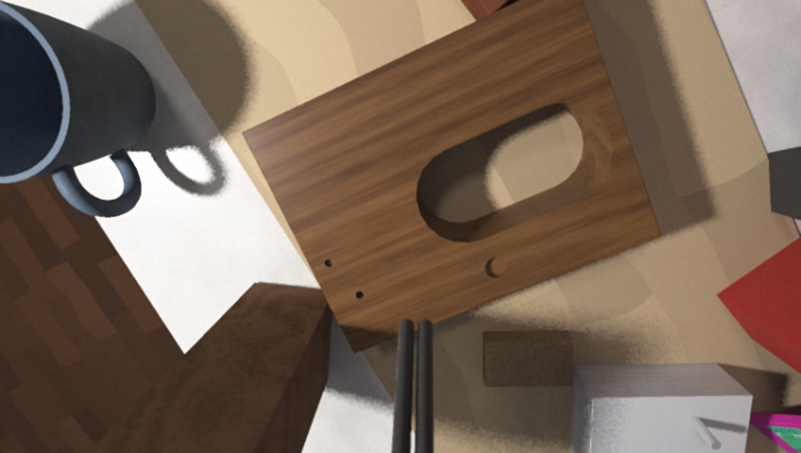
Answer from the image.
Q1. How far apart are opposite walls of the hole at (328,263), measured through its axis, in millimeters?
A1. Around 5 mm

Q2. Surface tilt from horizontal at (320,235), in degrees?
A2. Around 0°

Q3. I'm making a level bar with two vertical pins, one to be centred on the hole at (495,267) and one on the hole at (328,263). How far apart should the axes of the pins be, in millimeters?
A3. Around 93 mm

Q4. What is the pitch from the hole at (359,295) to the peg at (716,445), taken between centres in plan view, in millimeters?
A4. Around 216 mm

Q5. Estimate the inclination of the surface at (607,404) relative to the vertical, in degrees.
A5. Around 89°

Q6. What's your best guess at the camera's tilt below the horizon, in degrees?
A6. Around 76°

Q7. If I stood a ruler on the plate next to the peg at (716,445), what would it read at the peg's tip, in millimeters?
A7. Around 22 mm

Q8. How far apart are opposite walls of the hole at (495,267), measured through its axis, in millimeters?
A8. Around 12 mm

